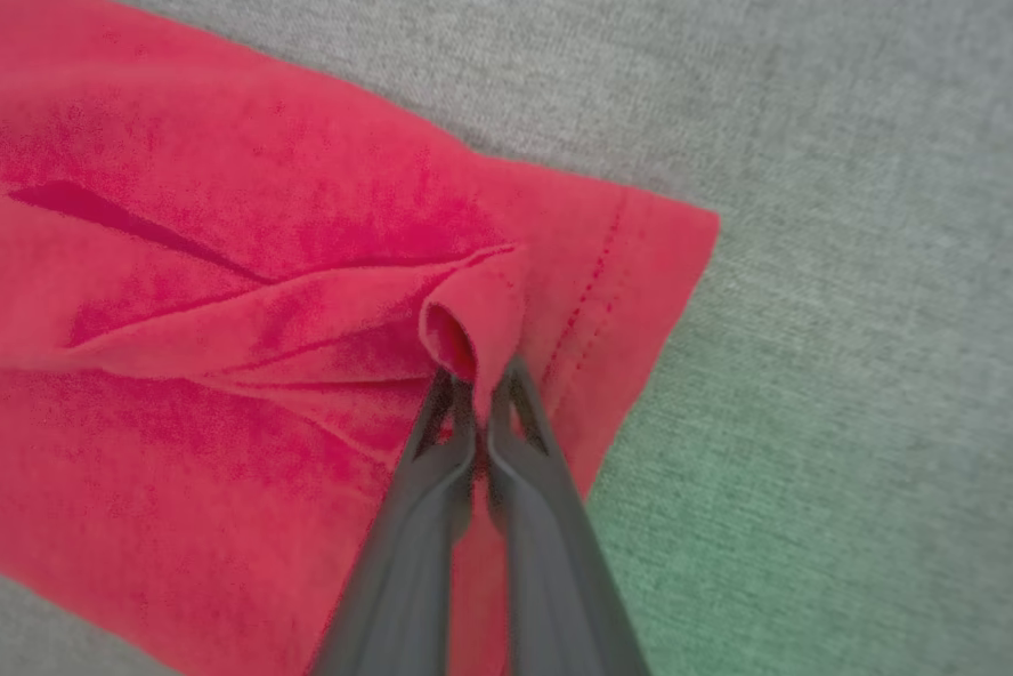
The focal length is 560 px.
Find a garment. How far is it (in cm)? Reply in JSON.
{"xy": [126, 262], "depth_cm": 12.4}
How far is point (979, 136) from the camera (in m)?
0.104
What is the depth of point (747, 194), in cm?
10.8
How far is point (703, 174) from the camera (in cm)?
11.0
